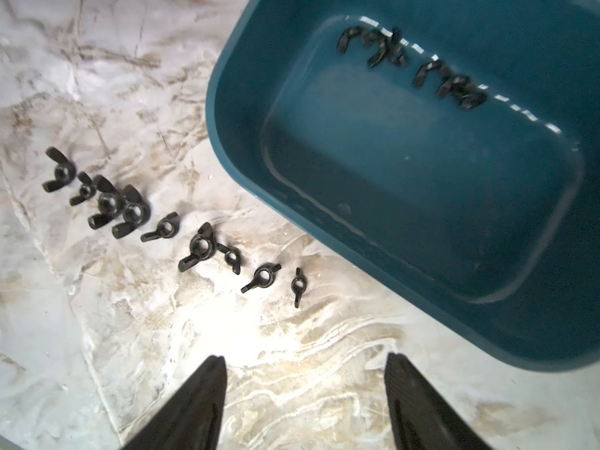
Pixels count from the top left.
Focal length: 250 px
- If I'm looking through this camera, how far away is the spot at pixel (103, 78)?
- Looks like 22.1 centimetres.
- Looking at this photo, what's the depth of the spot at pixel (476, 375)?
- 18.1 centimetres.
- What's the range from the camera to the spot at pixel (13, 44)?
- The camera is 23.3 centimetres from the spot at pixel (13, 44).
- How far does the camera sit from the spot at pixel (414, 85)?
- Looks like 18.5 centimetres.
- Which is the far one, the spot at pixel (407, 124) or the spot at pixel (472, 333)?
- The spot at pixel (407, 124), I'd say.
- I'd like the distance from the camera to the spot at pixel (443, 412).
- I'd say 6.5 centimetres.
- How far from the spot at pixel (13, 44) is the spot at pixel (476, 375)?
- Just about 46.5 centimetres.
